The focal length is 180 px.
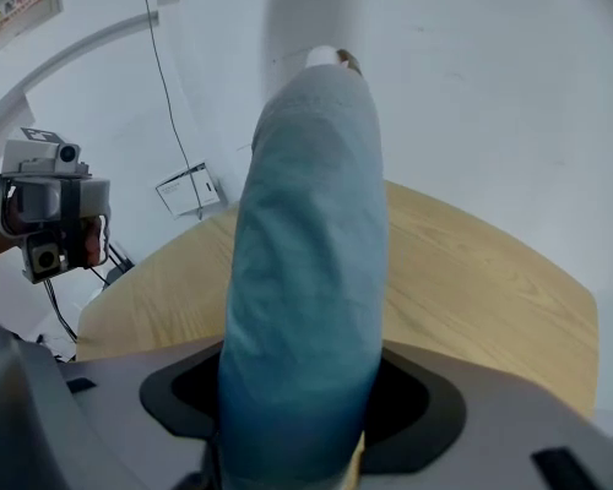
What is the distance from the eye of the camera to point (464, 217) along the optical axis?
0.811ft

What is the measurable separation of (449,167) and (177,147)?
42.56 inches

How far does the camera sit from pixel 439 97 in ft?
0.620

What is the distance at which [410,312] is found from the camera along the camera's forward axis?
17.0 cm

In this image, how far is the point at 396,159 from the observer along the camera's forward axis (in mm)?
308

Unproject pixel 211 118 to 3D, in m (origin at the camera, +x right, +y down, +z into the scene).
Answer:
(-0.438, -0.590, 0.705)

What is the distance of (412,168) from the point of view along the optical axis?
0.294 metres

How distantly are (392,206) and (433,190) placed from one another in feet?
0.280

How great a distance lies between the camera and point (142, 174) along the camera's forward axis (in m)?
0.708

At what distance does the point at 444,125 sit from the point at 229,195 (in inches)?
41.29

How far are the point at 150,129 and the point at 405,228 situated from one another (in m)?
1.085

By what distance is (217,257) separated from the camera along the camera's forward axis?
0.261 metres

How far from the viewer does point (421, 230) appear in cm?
24.5

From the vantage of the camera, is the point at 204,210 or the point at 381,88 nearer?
the point at 381,88

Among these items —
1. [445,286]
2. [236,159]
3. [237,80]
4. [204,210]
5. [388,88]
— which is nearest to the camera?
[445,286]

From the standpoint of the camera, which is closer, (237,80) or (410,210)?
(410,210)

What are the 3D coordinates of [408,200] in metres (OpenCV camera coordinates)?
(0.180, -0.079, 0.298)

